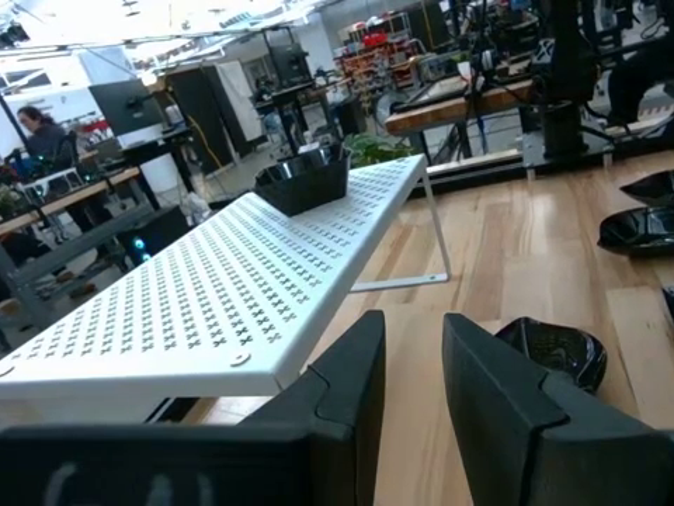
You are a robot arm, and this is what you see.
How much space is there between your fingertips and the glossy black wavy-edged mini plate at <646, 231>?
About 39.8 centimeters.

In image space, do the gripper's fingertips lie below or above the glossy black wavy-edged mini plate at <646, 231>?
Below.

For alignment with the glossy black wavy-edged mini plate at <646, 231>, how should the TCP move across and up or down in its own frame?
24.0 centimeters right, then 6.7 centimeters down.

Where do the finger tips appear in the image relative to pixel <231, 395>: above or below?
Above.

